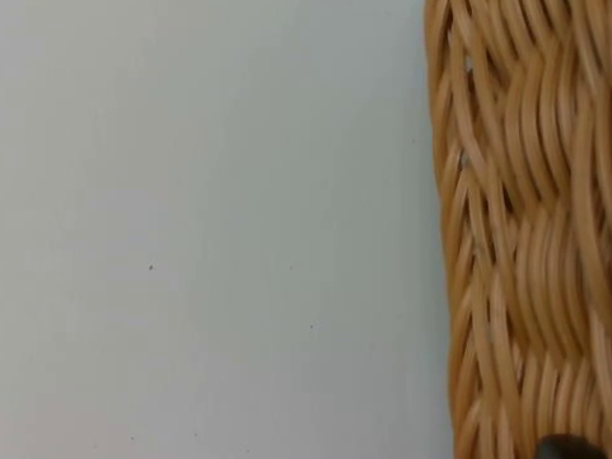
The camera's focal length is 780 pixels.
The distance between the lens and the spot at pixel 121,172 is 23.3 centimeters.
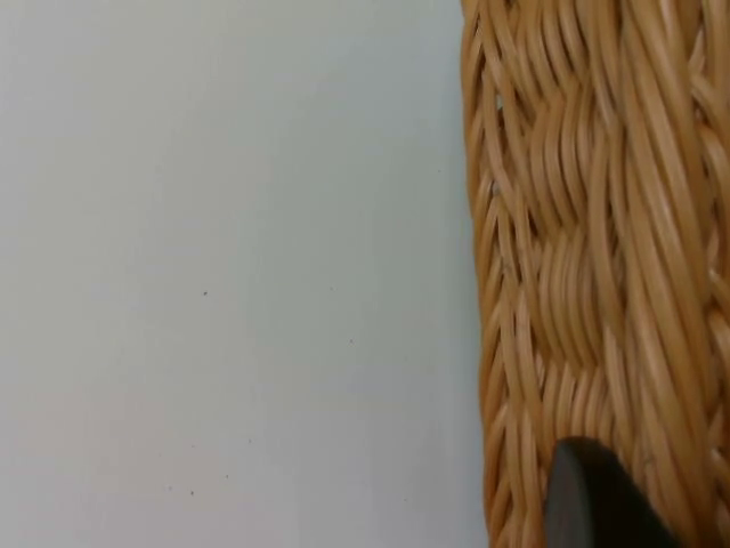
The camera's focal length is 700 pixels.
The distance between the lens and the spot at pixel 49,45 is 22.4 centimeters.
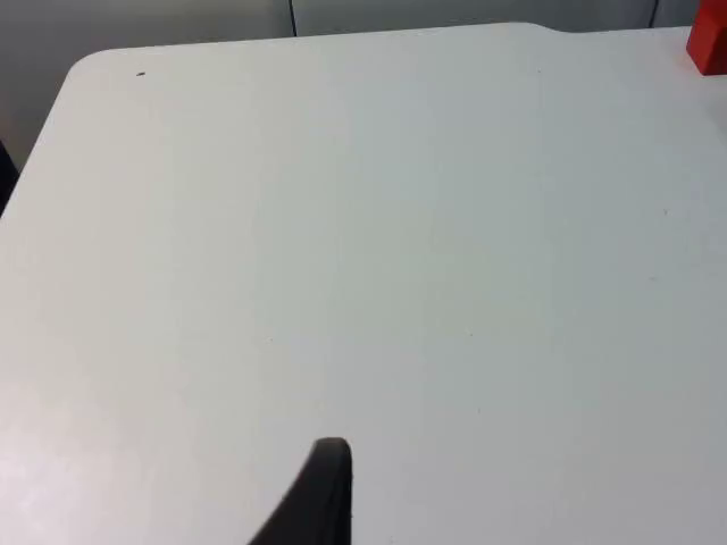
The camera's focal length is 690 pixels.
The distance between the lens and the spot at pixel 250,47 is 76.9 centimeters.
